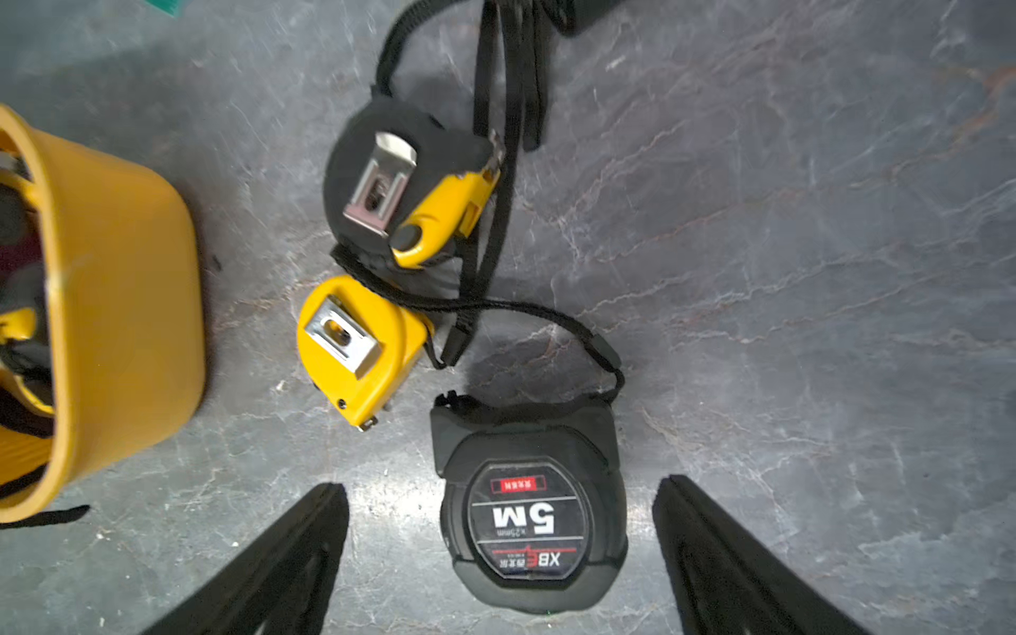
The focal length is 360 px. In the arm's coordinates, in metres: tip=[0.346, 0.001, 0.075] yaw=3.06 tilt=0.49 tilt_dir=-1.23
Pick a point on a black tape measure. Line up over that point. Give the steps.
Black tape measure: at (534, 512)
Where the gripper would land: (520, 460)
Offset right in the image ~ 0.004 m
Offset up in the image ~ -0.017 m
Image right, in the arm's axes = (cos(yaw), sin(yaw)) = (cos(3.06), sin(3.06)) = (-0.997, 0.082)
Image up, in the arm's axes = (-sin(yaw), cos(yaw)) = (-0.082, -0.997)
Move = offset right * image right + offset up * image up = 0.004 * (-0.997, 0.082) + (-0.017) * (-0.082, -0.997) = (-0.003, 0.017) m
Target = tip + move = (0.346, 0.001) + (-0.003, 0.017) = (0.343, 0.018) m
Length of the move = sqrt((-0.003)**2 + 0.017**2) = 0.017 m
Lined up before the move (within 0.02 m)? 0.017 < 0.02, so yes
